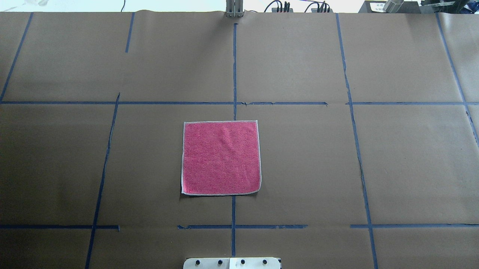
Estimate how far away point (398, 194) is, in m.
0.793
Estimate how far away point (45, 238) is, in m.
0.737
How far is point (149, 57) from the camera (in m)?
0.959
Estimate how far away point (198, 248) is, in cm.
73.6
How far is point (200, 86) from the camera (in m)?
0.921
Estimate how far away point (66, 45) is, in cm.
97.5
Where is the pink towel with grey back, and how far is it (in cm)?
(219, 157), 82.5 cm
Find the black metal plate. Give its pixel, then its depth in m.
(368, 6), 1.102 m
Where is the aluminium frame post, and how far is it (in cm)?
(234, 8), 99.2 cm
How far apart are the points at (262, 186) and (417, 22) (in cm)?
89.7
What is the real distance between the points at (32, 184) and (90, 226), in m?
0.232
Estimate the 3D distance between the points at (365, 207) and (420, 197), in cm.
17.3
